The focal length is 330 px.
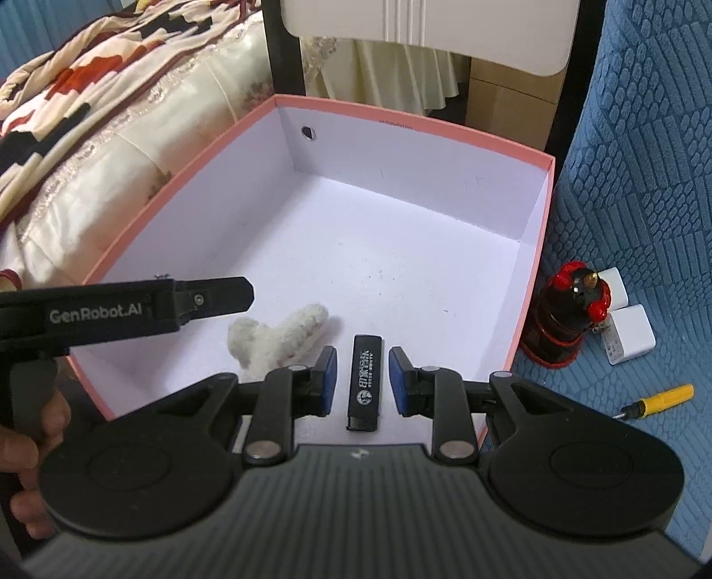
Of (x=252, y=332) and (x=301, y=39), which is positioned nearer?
(x=252, y=332)

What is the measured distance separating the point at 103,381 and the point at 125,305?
182 mm

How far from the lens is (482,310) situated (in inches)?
11.74

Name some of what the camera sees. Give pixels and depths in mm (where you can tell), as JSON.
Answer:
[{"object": "yellow-handled screwdriver", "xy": [659, 400]}, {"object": "pink-rimmed white cardboard box", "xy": [400, 129], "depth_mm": 297}, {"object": "white fluffy plush toy", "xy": [278, 337], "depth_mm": 260}]

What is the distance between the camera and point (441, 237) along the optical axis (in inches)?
13.62

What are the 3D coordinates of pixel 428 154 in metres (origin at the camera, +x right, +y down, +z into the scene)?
(0.063, -0.118, 0.305)

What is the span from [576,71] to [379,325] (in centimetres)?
28.3

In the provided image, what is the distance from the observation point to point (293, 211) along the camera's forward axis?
1.261 ft

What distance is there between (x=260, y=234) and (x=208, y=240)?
63mm

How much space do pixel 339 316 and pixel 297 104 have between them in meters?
0.235

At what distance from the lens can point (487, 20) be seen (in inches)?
7.84

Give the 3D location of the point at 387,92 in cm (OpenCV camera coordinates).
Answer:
(4.6, -36.9, 59.3)

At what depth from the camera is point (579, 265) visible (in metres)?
0.228

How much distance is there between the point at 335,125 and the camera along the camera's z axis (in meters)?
0.332

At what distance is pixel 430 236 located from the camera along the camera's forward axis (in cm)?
34.7

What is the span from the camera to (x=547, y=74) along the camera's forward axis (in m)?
0.207

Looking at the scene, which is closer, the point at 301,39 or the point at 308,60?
the point at 301,39

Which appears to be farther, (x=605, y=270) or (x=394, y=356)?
(x=605, y=270)
